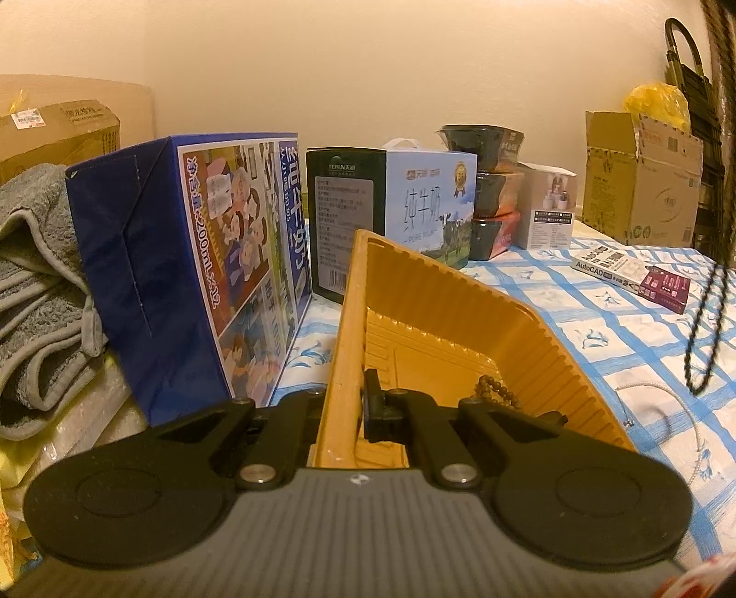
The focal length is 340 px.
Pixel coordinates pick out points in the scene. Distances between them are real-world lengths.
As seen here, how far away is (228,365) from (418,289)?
18.6 cm

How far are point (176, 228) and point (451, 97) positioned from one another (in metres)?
1.23

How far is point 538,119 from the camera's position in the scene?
3.615ft

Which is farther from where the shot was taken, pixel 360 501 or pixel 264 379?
pixel 264 379

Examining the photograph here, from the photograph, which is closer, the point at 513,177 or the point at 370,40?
the point at 513,177

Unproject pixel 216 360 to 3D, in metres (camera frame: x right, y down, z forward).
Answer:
(-0.086, 0.042, 0.191)

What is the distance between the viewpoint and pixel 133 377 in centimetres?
20.6

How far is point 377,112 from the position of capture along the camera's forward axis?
3.630 ft

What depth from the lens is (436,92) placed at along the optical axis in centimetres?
107.2

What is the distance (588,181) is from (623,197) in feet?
0.61

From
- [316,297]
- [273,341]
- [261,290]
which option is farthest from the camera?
[316,297]

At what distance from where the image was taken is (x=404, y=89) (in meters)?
1.07

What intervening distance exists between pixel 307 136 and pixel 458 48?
0.67 metres

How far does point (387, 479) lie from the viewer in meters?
0.06

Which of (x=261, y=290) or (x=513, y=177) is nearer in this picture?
(x=261, y=290)

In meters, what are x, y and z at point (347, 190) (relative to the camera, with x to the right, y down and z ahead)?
(-0.013, -0.117, 0.385)

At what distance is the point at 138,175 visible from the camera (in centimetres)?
14.3

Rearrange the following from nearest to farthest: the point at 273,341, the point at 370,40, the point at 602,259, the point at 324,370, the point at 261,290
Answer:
the point at 261,290, the point at 273,341, the point at 324,370, the point at 602,259, the point at 370,40

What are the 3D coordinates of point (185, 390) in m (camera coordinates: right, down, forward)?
(-0.116, 0.067, 0.203)

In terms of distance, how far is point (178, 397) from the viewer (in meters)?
0.21

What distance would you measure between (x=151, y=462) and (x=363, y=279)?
0.17 metres

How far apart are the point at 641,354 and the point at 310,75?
1.23 m

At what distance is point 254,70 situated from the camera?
1.01m
